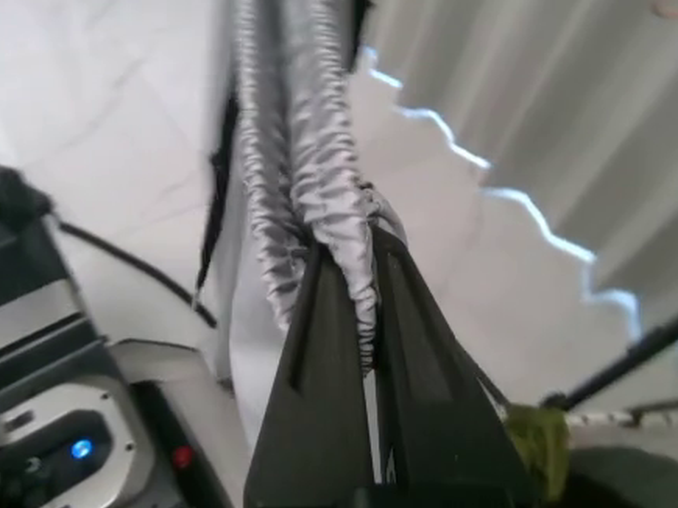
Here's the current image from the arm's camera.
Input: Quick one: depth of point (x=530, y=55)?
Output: 1.32 meters
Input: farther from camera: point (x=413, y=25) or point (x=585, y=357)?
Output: point (x=413, y=25)
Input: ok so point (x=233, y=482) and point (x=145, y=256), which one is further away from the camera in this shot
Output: point (x=145, y=256)
